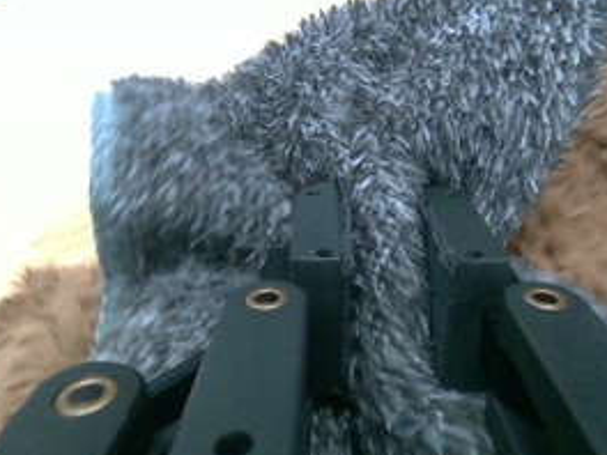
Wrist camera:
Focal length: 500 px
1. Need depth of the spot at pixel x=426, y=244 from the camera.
96mm
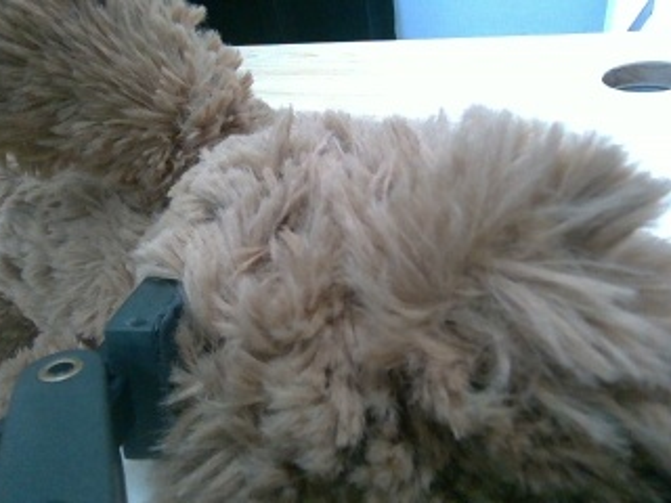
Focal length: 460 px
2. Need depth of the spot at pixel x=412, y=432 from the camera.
60mm
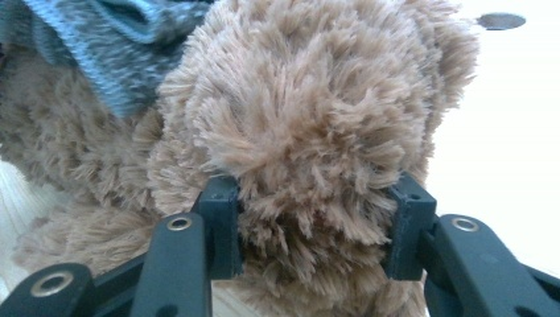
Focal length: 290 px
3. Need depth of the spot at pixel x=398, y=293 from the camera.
88mm
